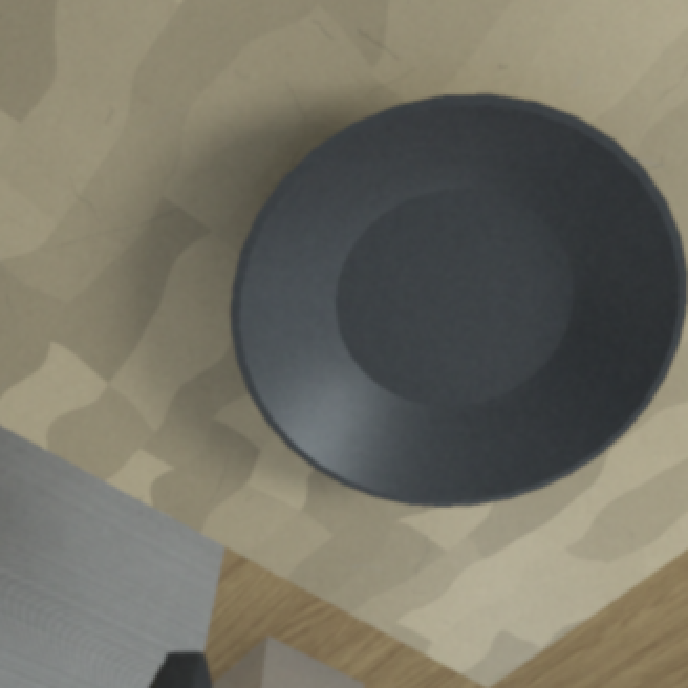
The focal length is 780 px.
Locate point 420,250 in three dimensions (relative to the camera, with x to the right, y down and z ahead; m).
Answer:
(0.026, -0.031, 0.265)

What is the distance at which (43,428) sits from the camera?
1.013ft

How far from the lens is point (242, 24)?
0.239 meters

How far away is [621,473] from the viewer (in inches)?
12.38

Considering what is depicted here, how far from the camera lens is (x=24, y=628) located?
657 millimetres

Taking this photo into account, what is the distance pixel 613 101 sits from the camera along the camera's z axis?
24.4cm

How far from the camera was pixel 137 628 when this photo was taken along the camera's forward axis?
2.386 ft

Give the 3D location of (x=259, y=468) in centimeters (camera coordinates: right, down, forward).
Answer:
(-3.4, 5.1, 31.6)

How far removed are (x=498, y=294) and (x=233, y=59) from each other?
0.111 m

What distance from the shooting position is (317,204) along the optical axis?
0.246 meters

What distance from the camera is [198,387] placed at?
298 mm

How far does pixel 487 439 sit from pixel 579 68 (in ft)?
0.430
